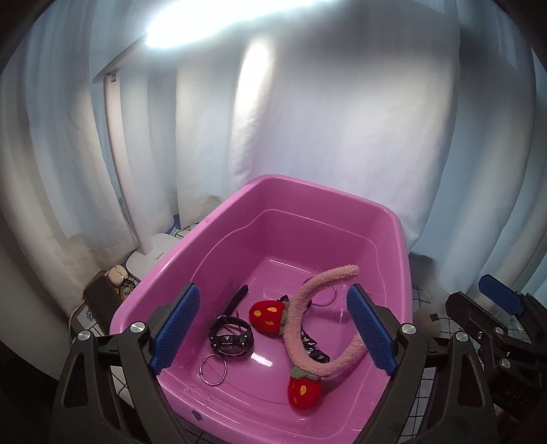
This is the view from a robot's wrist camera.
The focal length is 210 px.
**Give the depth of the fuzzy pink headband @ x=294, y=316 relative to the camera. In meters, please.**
0.298 metres

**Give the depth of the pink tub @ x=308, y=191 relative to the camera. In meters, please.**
0.347 metres

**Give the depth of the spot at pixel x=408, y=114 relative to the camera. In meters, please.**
0.209 metres

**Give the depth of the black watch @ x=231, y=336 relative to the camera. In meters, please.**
0.253 metres

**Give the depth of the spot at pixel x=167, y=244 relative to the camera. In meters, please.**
0.428 metres

